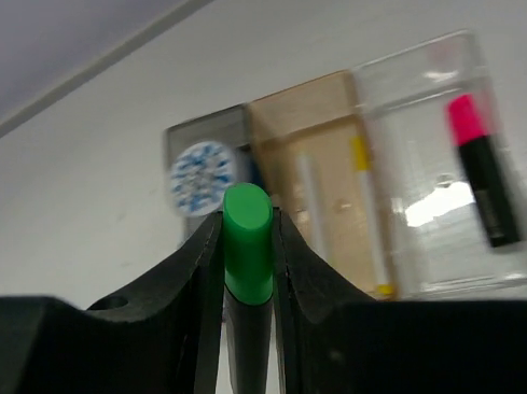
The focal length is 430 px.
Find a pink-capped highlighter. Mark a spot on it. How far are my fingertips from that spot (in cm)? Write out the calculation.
Where the fingertips would meet: at (250, 222), depth ≈ 14.9 cm
Pink-capped highlighter: at (481, 169), depth ≈ 28.6 cm
Ahead = object depth - fingertip depth = 28.6 - 14.9 = 13.7 cm
Right of the fingertips ≈ 15.1 cm
Down from the fingertips ≈ -1.7 cm
Total distance = √(ahead² + right² + down²) = √(13.7² + 15.1² + (-1.7)²) = 20.5 cm
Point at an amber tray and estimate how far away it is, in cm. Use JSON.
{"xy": [333, 99], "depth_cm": 33.2}
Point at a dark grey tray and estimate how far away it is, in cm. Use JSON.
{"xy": [182, 136], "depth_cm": 34.6}
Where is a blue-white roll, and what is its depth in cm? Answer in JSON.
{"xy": [200, 176], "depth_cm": 31.7}
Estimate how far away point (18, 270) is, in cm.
48.2
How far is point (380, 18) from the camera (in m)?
0.375
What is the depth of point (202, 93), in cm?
44.0
